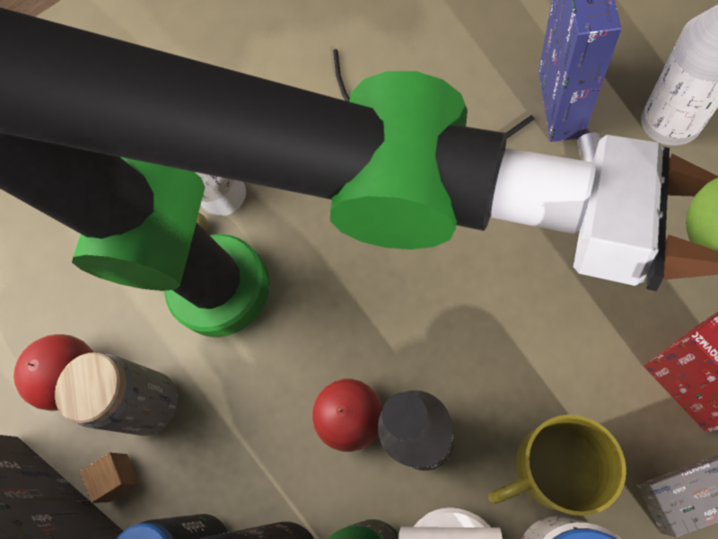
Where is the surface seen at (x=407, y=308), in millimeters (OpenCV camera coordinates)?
(54, 44, 647)

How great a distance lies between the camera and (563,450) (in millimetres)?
567

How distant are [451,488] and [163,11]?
2.534 ft

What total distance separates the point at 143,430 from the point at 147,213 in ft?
0.863

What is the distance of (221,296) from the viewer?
24.79 inches

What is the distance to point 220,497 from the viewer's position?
1.999ft

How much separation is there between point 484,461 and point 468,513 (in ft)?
0.196

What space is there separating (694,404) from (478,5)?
1.818 ft

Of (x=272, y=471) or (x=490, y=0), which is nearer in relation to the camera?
(x=272, y=471)

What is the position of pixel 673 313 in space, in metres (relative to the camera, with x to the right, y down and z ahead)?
(0.325, 0.045, 0.599)

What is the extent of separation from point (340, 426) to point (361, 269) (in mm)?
194

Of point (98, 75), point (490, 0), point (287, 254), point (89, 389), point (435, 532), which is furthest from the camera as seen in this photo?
point (490, 0)

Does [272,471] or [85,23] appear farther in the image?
[85,23]

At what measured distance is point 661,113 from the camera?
24.80 inches

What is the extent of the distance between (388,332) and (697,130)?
408 mm

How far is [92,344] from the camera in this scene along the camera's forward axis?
2.281ft

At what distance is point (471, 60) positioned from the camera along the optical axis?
2.450 ft

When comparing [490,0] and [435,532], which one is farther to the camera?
[490,0]

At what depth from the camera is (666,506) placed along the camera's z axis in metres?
0.503

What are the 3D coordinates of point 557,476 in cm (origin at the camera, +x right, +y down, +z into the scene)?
(19.2, 20.0, 56.0)

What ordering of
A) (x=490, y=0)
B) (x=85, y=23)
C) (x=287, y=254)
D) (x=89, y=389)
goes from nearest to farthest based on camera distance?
(x=89, y=389)
(x=287, y=254)
(x=490, y=0)
(x=85, y=23)

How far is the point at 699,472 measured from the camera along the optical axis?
19.99 inches

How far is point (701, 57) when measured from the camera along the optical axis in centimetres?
54.1
